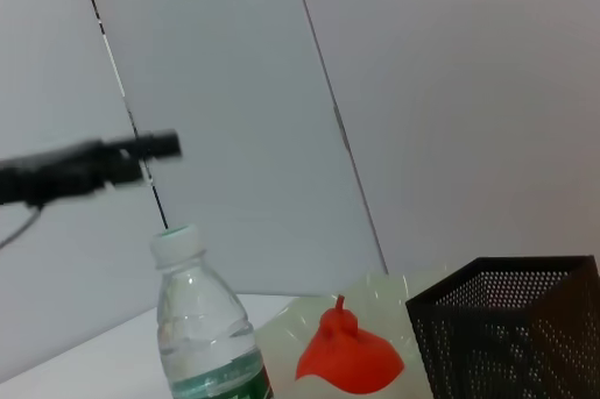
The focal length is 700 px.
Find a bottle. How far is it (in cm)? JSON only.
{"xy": [210, 355], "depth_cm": 41.7}
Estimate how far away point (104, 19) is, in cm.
101.2
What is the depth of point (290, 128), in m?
0.781
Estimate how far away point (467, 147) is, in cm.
61.5
